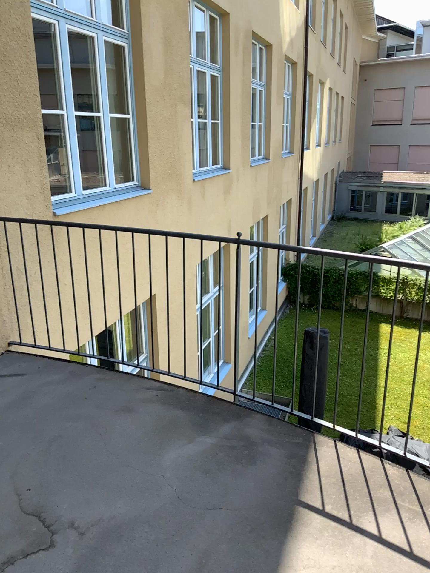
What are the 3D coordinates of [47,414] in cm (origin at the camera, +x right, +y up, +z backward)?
(-98, -78, -280)

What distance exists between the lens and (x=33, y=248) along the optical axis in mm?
3879

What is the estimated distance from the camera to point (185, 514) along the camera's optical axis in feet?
6.77

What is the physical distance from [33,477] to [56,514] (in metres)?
0.30

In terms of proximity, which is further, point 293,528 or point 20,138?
point 20,138

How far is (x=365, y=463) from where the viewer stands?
2.35 meters

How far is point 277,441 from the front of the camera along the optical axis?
2541mm

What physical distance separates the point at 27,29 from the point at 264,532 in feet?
12.0

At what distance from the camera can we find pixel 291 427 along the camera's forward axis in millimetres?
2652

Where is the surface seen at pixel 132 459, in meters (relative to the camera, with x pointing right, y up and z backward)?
(-0.41, -0.90, -2.41)

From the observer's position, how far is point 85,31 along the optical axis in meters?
4.32

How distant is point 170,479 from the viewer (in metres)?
2.27

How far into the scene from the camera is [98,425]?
8.82ft

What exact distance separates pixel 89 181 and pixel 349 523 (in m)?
3.72

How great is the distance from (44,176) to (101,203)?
889 millimetres

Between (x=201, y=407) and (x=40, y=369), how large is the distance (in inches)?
49.1

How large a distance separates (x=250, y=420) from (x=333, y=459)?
52 centimetres

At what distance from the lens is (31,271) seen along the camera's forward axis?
12.8 ft

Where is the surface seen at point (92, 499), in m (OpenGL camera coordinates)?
(-0.55, -0.99, -2.16)
